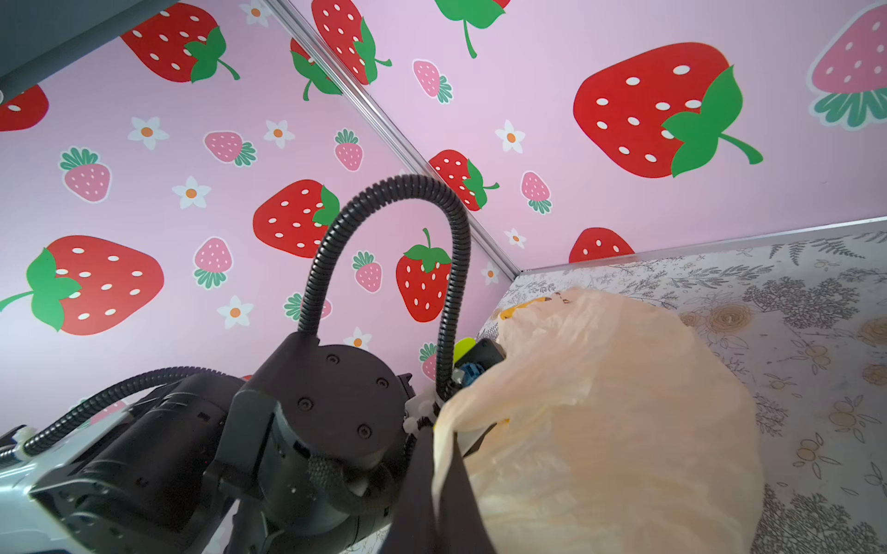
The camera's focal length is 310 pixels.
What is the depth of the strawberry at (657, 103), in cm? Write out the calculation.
True span ≈ 15.8 cm
Edges: (641, 54), (680, 173)
Span in the image = √((680 − 641)² + (173 − 54)²) = 125 px
Distance from the camera = focal length × true span / span in the image = 310 × 15.8 / 125 = 39.2 cm
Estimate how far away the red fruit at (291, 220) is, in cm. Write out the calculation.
True span ≈ 16.8 cm
Edges: (277, 247), (314, 181)
Span in the image = √((314 − 277)² + (247 − 181)²) = 76 px
Distance from the camera = focal length × true span / span in the image = 310 × 16.8 / 76 = 68.5 cm
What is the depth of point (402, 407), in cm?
15.1
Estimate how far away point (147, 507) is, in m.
0.14
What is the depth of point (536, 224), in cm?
70.5
